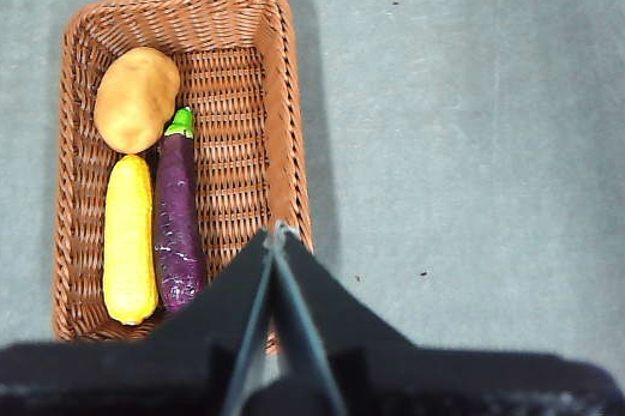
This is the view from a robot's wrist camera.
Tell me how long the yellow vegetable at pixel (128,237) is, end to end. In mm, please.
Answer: 130
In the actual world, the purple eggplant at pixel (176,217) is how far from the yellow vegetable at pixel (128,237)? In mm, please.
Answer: 40
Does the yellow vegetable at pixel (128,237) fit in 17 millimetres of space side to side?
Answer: No
